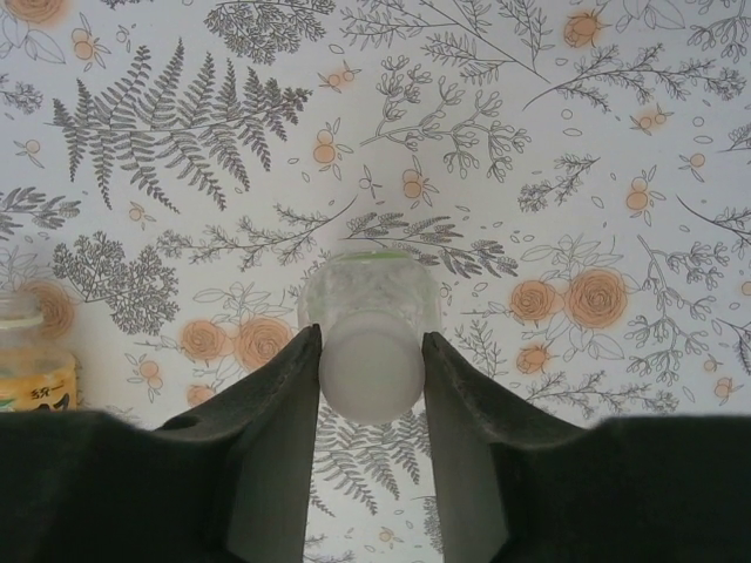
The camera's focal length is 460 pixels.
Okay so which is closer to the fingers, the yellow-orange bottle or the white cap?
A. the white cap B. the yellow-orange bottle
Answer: A.
